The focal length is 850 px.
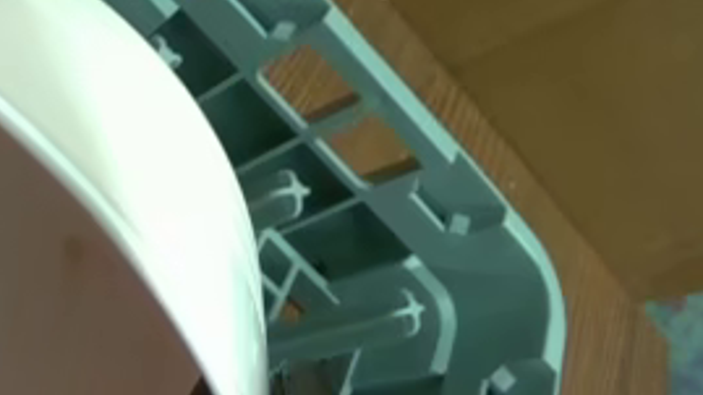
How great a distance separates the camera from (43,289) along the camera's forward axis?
0.444 feet

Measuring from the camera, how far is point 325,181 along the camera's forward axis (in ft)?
0.984

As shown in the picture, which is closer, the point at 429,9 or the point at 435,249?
the point at 435,249

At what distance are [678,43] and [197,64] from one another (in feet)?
0.876

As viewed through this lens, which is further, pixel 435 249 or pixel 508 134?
pixel 508 134

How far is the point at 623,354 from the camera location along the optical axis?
53.4 cm

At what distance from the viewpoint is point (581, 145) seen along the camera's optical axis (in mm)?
497

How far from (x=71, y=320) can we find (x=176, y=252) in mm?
66

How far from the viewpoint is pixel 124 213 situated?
73 millimetres

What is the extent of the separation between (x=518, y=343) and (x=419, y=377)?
0.038m

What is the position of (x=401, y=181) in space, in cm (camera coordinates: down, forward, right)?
(-0.6, 29.2, 1.6)

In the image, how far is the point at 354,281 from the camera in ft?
1.059

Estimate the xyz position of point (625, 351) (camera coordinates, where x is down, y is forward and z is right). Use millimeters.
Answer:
(90, 538, 161)

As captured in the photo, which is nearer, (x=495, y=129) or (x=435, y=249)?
(x=435, y=249)

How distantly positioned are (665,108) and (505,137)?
89 millimetres

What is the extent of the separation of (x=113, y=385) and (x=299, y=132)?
0.538 feet

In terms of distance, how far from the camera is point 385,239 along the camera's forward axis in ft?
1.021

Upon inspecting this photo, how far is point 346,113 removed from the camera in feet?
0.907

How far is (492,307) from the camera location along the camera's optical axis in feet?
1.011

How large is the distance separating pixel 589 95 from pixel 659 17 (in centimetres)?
6.0

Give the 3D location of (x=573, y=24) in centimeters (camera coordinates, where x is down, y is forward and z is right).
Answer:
(-9.0, 44.4, 11.4)
